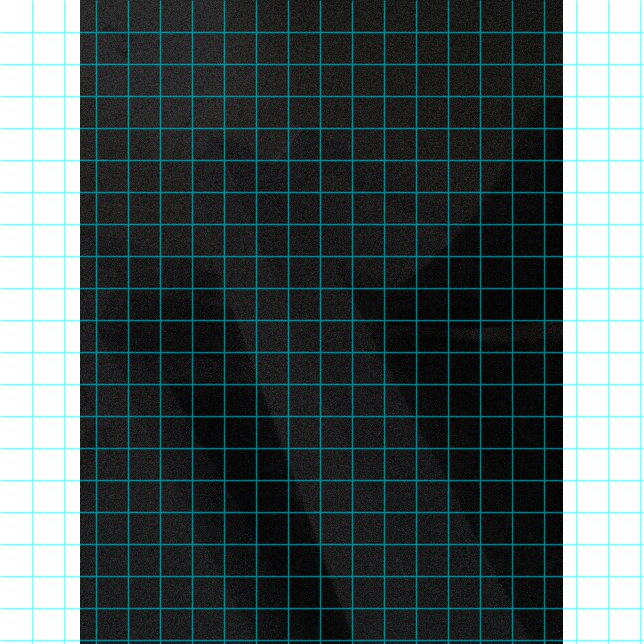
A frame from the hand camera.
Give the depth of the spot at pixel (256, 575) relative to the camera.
From where the picture was taken, the spot at pixel (256, 575) is about 215mm away.
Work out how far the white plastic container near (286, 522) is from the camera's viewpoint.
The estimated depth of the white plastic container near (286, 522) from the camera is 346mm.
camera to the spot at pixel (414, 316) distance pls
Relative to the camera, the spot at pixel (414, 316) sits at a depth of 99mm.
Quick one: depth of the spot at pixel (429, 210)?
The distance from the camera to the spot at pixel (429, 210) is 294mm.
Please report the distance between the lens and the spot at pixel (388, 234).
The spot at pixel (388, 234) appears at a camera distance of 317mm.
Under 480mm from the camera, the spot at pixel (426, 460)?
Yes.
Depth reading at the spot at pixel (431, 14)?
In this image, the depth of the spot at pixel (431, 14) is roughly 464mm.
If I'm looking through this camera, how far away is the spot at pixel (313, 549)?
The camera depth at the spot at pixel (313, 549) is 327mm.
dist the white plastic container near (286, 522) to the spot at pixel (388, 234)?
Between the white plastic container near (286, 522) and the spot at pixel (388, 234), the distance is 208mm.
